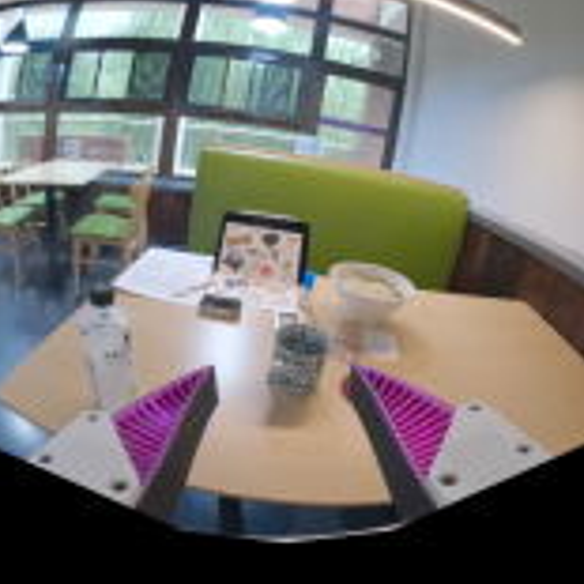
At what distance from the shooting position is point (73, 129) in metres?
2.504

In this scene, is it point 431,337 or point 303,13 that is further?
point 303,13

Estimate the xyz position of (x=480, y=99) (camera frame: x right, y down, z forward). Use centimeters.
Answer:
(127.4, -121.7, 163.5)

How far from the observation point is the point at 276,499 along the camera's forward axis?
0.329 m

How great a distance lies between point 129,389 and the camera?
37.7 cm

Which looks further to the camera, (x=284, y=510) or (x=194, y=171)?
(x=194, y=171)

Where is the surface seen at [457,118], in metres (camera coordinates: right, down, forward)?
(1.246, -1.231, 1.957)

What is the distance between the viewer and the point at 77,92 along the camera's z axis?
89.64 inches

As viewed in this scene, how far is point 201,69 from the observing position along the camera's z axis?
8.369 feet

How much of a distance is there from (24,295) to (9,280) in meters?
0.299

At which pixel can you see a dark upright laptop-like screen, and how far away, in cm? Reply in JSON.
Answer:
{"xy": [261, 250], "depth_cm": 89.5}

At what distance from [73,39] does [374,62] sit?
10.439 feet

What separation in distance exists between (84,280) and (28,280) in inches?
18.84

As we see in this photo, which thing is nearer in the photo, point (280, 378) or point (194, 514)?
point (280, 378)

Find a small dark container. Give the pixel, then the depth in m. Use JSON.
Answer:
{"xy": [295, 356], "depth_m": 0.475}

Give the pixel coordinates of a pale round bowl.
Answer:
[367,295]

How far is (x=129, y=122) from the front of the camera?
2.646 metres

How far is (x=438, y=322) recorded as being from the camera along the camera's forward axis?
2.661 ft

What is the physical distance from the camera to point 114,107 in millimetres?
2495

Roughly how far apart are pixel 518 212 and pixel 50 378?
190.1 cm

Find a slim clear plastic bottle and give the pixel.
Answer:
(114, 337)
